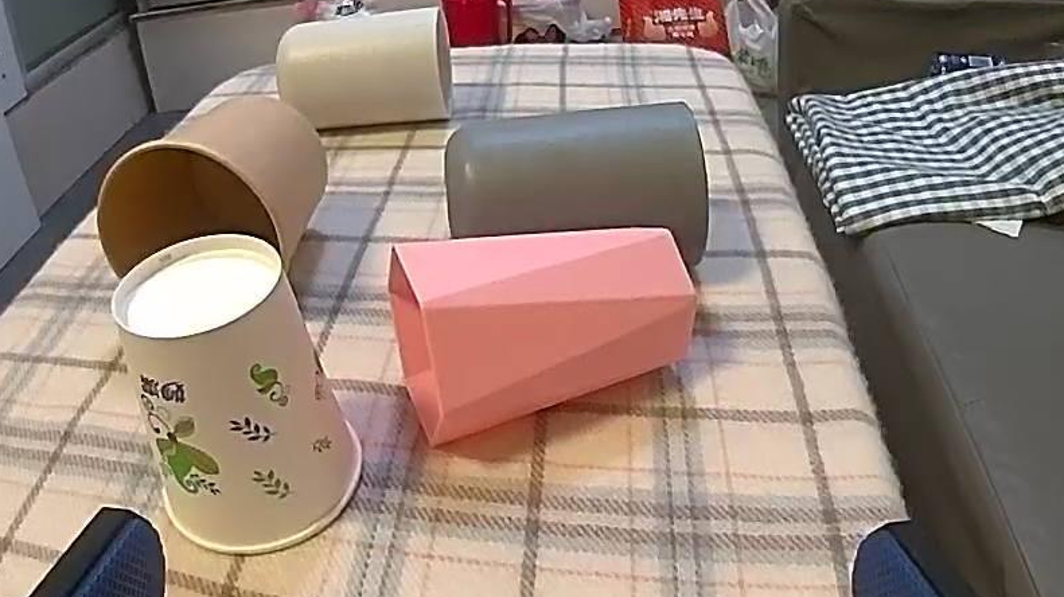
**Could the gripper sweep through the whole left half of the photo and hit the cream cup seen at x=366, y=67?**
Yes

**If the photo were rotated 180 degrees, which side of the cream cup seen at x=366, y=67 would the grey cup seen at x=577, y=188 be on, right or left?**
Left

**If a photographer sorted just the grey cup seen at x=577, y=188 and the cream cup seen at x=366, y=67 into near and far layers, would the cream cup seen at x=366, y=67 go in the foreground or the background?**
The background

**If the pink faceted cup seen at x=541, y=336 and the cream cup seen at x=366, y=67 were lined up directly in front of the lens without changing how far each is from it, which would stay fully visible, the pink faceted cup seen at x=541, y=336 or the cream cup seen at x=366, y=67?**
The pink faceted cup

